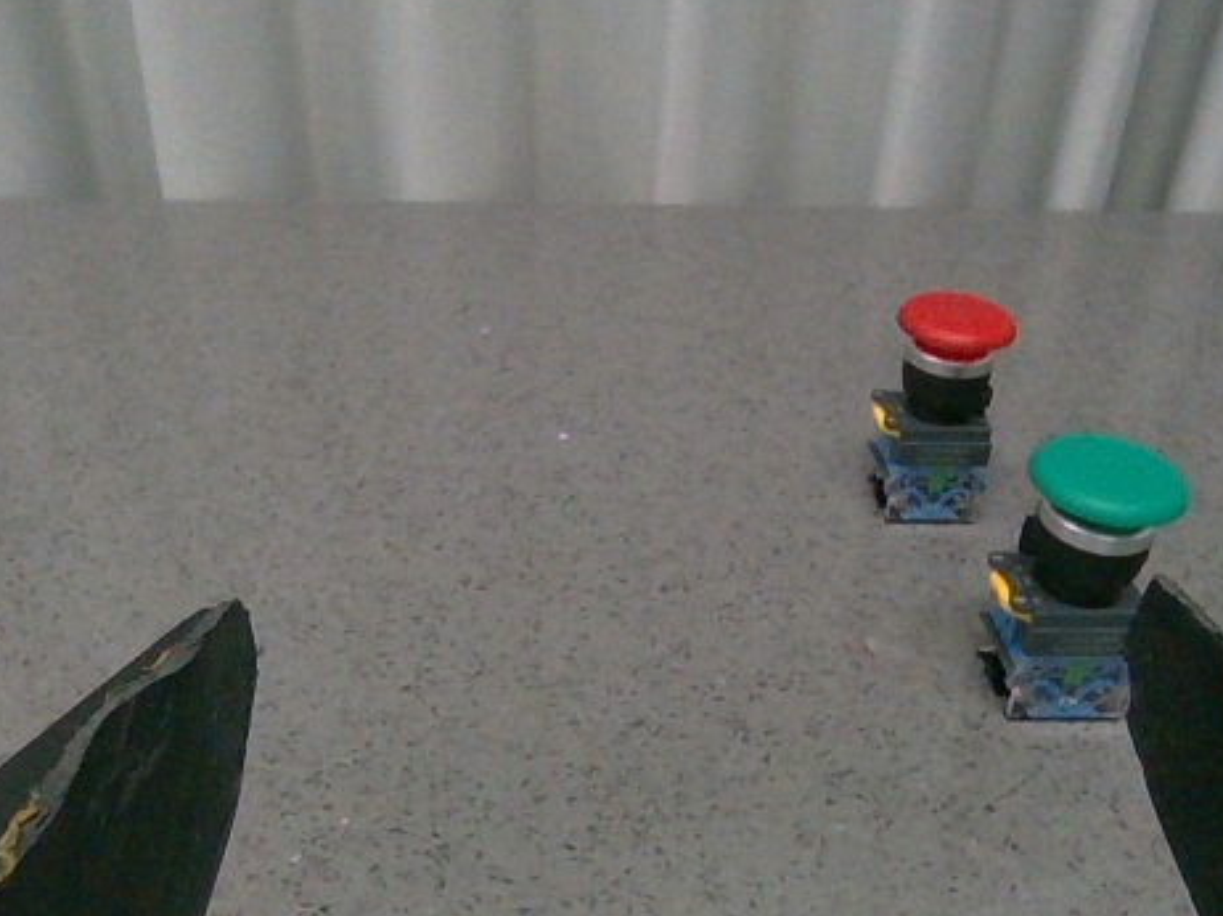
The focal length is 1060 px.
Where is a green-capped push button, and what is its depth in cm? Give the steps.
Position in the image: (1110, 483)
Endpoints: (1036, 484), (1187, 484)
Size in pixels = 1187 - 1036 = 151 px
True size ≈ 3.6 cm
Depth = focal length · true size / size in pixels = 1060 · 3.6 / 151 = 25.3 cm
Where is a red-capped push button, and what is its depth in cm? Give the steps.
Position in the image: (951, 324)
Endpoints: (901, 326), (1015, 326)
Size in pixels = 1015 - 901 = 114 px
True size ≈ 3.6 cm
Depth = focal length · true size / size in pixels = 1060 · 3.6 / 114 = 33.5 cm
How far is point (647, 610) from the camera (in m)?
0.331
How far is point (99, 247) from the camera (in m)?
0.610
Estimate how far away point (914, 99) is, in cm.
64.1
